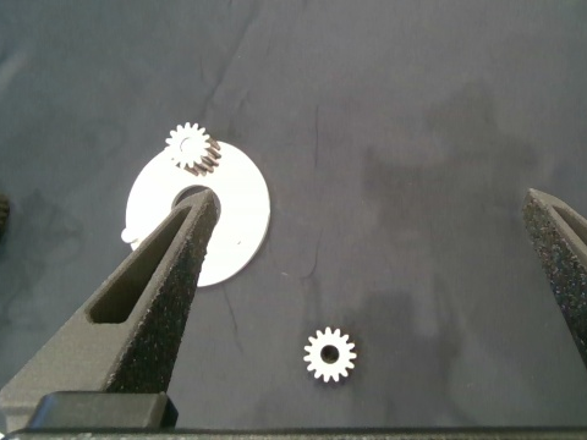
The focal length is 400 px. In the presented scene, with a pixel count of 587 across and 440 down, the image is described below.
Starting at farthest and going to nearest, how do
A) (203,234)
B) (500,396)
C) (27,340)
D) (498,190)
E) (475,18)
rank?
(27,340), (475,18), (498,190), (500,396), (203,234)

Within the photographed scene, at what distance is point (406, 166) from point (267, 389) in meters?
0.23

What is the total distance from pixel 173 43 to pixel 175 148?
0.14m

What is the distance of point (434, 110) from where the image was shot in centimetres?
35.2

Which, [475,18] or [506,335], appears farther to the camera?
[475,18]

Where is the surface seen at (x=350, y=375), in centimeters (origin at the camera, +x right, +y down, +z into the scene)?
(4.8, 13.2, 33.1)

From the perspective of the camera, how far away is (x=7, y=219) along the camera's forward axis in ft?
1.41

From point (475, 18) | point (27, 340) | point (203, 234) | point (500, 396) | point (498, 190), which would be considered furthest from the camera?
point (27, 340)

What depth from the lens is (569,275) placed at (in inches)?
3.65

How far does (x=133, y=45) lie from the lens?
433mm

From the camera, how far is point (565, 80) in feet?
1.09

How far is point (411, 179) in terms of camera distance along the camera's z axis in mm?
347

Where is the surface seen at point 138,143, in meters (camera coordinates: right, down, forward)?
(-0.153, -0.076, 0.412)

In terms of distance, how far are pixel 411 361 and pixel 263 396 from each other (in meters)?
0.13

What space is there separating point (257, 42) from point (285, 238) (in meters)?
0.20

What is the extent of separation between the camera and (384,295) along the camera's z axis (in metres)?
0.34

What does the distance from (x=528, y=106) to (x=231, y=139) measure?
27.5 cm

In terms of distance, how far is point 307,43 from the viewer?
0.39 m

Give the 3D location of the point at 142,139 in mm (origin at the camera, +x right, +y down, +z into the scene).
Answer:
(-149, -80, 412)

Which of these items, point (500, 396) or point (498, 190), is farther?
point (498, 190)

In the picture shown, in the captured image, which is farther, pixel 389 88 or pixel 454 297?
pixel 389 88

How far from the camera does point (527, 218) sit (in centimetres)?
11.8

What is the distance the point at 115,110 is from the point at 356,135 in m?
0.25
